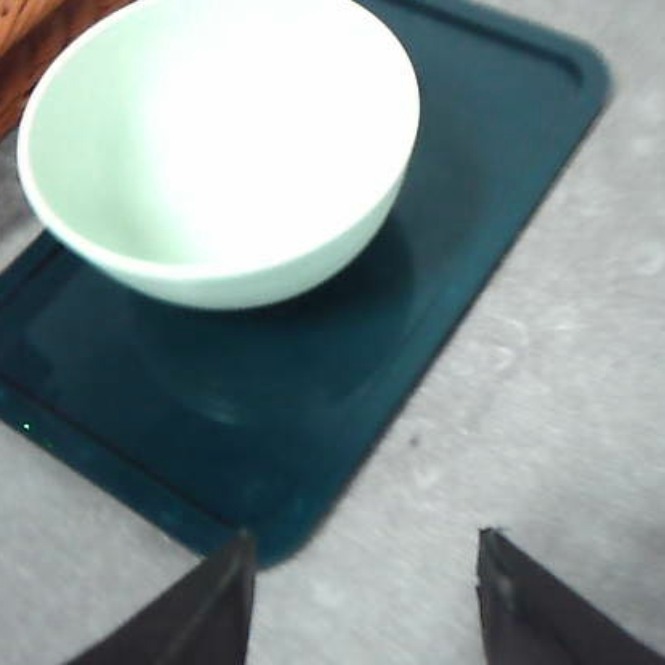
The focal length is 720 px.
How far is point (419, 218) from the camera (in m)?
0.293
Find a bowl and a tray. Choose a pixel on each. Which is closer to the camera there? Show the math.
Bowl: at (215, 146), depth: about 29.6 cm
Tray: at (229, 422), depth: about 25.9 cm
Depths: 25.9 < 29.6
Closer: tray
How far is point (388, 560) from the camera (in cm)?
23.8
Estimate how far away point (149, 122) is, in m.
0.284
